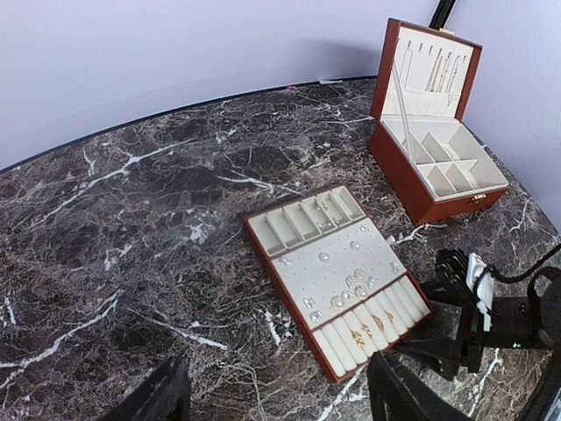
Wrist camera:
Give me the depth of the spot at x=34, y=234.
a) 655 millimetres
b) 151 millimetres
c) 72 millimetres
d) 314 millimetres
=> d) 314 millimetres
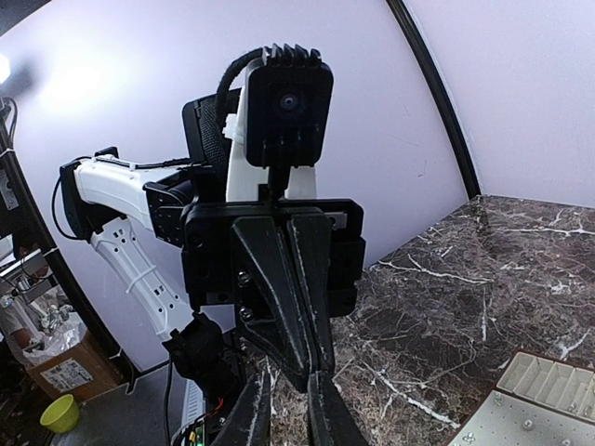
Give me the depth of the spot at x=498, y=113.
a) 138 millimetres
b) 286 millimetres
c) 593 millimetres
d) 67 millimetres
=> c) 593 millimetres
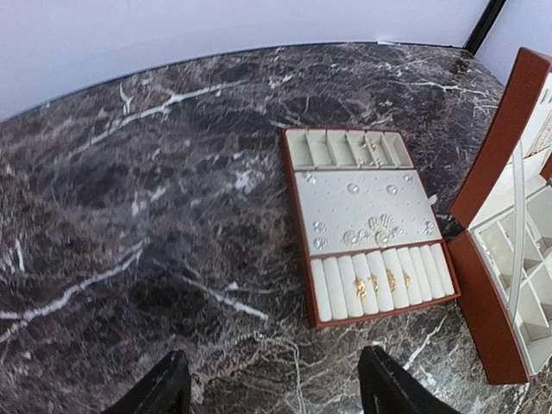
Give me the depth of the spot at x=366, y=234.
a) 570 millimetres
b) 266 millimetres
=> b) 266 millimetres
